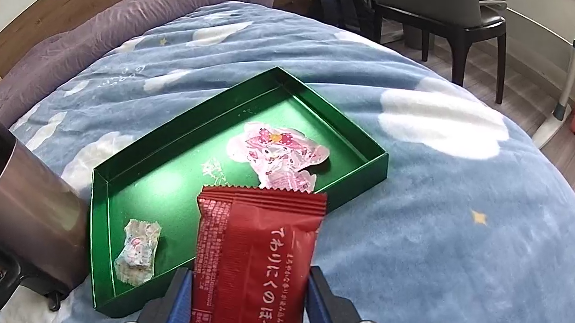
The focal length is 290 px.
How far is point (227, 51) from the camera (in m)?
0.533
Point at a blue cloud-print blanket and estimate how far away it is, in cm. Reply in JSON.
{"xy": [474, 244], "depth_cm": 17.4}
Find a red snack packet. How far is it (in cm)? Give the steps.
Pixel: (257, 236)
Opposite edges: (194, 276), (304, 294)
Apparent size = √((304 − 194)² + (294 − 276)²) = 111 px
True size ≈ 4.6 cm
Distance from the camera = focal length × true size ÷ apparent size = 290 × 4.6 ÷ 111 = 12.0 cm
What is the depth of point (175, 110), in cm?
42.5
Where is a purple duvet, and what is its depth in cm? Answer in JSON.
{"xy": [61, 55], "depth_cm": 93.8}
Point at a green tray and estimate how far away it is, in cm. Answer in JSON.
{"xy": [154, 179], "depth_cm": 35.2}
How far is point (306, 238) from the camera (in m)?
0.114
